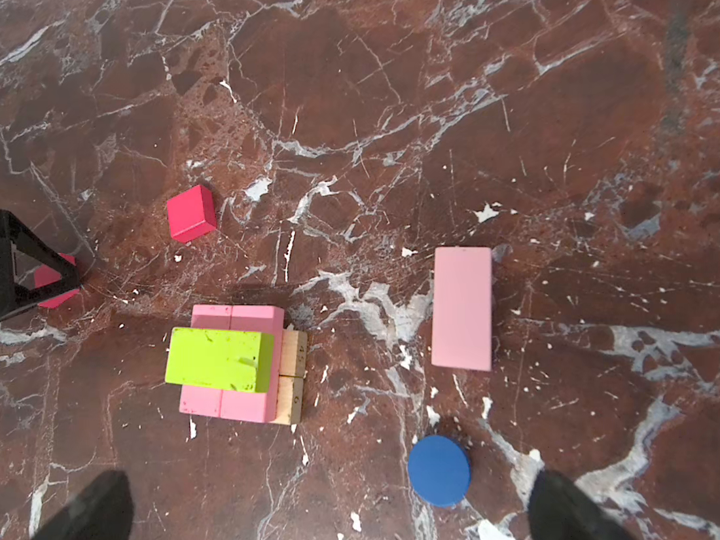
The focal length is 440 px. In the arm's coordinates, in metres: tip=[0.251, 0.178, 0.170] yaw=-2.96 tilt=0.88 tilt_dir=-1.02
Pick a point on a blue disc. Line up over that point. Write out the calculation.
Blue disc: pixel (439, 469)
Spot straight below the gripper: (434, 440)
Gap right in the picture: about 0.002 m
Gap up in the picture: about -0.013 m
Picture right, in the arm's axes = (cos(yaw), sin(yaw)) = (cos(-2.96), sin(-2.96)) = (-0.984, -0.181)
Picture up, in the arm's axes = (-sin(yaw), cos(yaw)) = (0.181, -0.984)
Move = gap right * picture right + gap up * picture up = 0.002 * (-0.984, -0.181) + (-0.013) * (0.181, -0.984) = (-0.004, 0.012) m
Target = tip + move = (0.251, 0.178) + (-0.004, 0.012) = (0.247, 0.190) m
Length of the move = sqrt((-0.004)^2 + 0.012^2) = 0.013 m
Lined up already (within 0.02 m)? 0.013 < 0.02, so yes
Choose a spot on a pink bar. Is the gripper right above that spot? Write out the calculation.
Pink bar: pixel (461, 264)
Spot straight below the gripper: (434, 440)
Gap right in the picture: about 0.021 m
Gap up in the picture: about 0.084 m
Picture right, in the arm's axes = (cos(yaw), sin(yaw)) = (cos(-2.96), sin(-2.96)) = (-0.984, -0.181)
Picture up, in the arm's axes = (-sin(yaw), cos(yaw)) = (0.181, -0.984)
Move = gap right * picture right + gap up * picture up = 0.021 * (-0.984, -0.181) + 0.084 * (0.181, -0.984) = (-0.005, -0.086) m
Target = tip + move = (0.251, 0.178) + (-0.005, -0.086) = (0.246, 0.092) m
Length of the move = sqrt((-0.005)^2 + (-0.086)^2) = 0.086 m
Lined up (within 0.02 m)? 0.086 >= 0.02, so no
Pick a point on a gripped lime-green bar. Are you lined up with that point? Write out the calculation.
Gripped lime-green bar: pixel (216, 357)
Spot straight below the gripper: (434, 440)
Gap right in the picture: about -0.111 m
Gap up in the picture: about 0.040 m
Picture right, in the arm's axes = (cos(yaw), sin(yaw)) = (cos(-2.96), sin(-2.96)) = (-0.984, -0.181)
Picture up, in the arm's axes = (-sin(yaw), cos(yaw)) = (0.181, -0.984)
Move = gap right * picture right + gap up * picture up = -0.111 * (-0.984, -0.181) + 0.040 * (0.181, -0.984) = (0.116, -0.019) m
Target = tip + move = (0.251, 0.178) + (0.116, -0.019) = (0.367, 0.159) m
Length of the move = sqrt(0.116^2 + (-0.019)^2) = 0.118 m
Lined up (within 0.02 m)? 0.118 >= 0.02, so no
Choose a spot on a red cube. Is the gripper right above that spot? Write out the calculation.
Red cube: pixel (190, 210)
Spot straight below the gripper: (434, 440)
Gap right in the picture: about -0.161 m
Gap up in the picture: about 0.140 m
Picture right, in the arm's axes = (cos(yaw), sin(yaw)) = (cos(-2.96), sin(-2.96)) = (-0.984, -0.181)
Picture up, in the arm's axes = (-sin(yaw), cos(yaw)) = (0.181, -0.984)
Move = gap right * picture right + gap up * picture up = -0.161 * (-0.984, -0.181) + 0.140 * (0.181, -0.984) = (0.184, -0.109) m
Target = tip + move = (0.251, 0.178) + (0.184, -0.109) = (0.435, 0.069) m
Length of the move = sqrt(0.184^2 + (-0.109)^2) = 0.214 m
Lined up (within 0.02 m)? 0.214 >= 0.02, so no
